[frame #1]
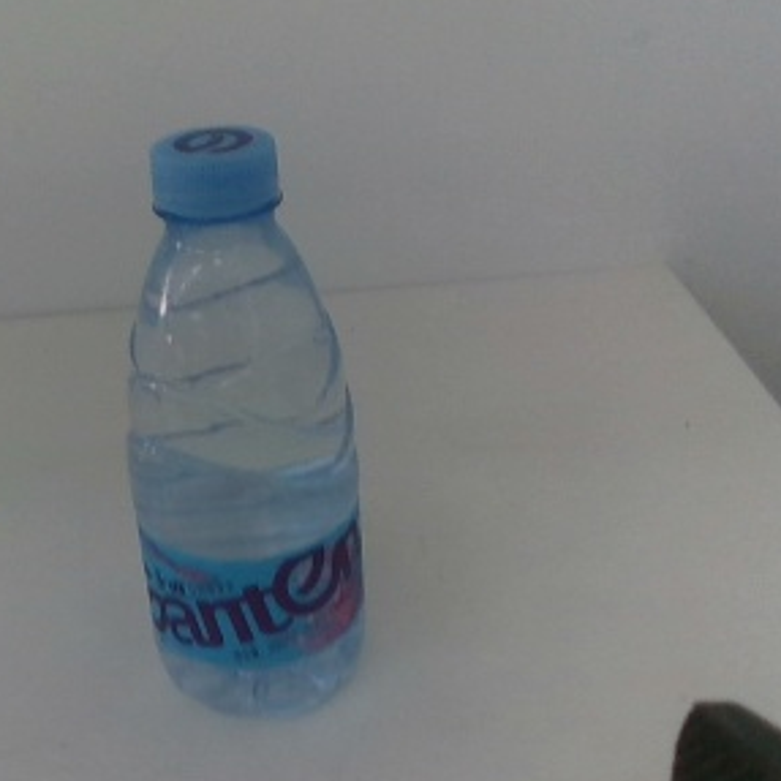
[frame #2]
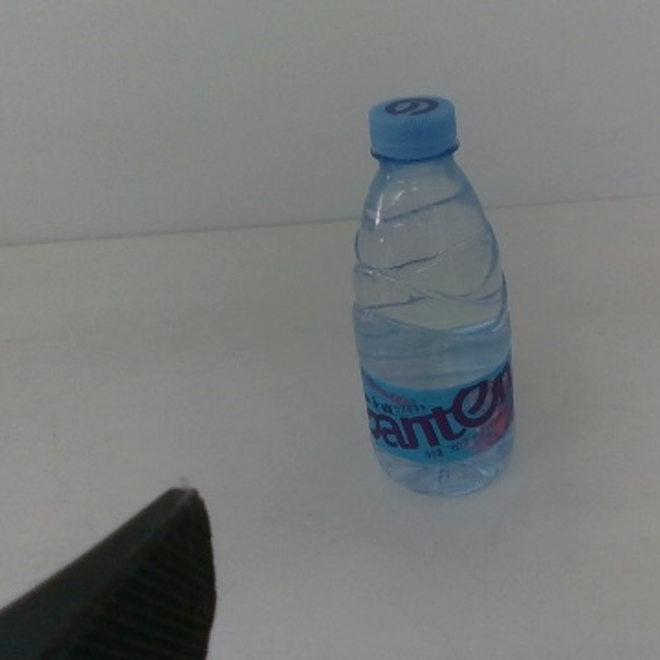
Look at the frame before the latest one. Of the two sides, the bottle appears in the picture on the left.
